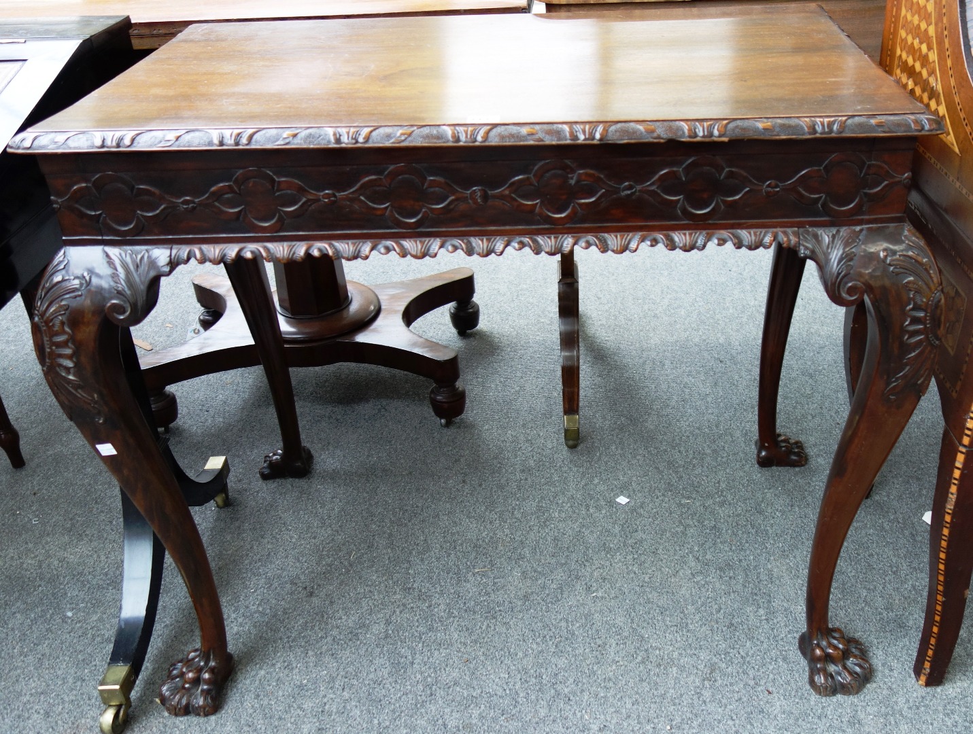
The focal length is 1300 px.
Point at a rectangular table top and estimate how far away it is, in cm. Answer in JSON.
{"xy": [490, 83], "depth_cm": 136.2}
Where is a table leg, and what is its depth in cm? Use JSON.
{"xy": [123, 429], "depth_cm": 139.7}
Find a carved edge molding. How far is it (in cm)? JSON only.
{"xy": [472, 132], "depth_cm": 123.7}
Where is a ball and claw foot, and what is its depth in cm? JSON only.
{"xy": [835, 663], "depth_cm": 156.4}
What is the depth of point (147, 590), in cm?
165.8
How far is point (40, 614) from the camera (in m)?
1.736
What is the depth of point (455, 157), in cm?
126.2
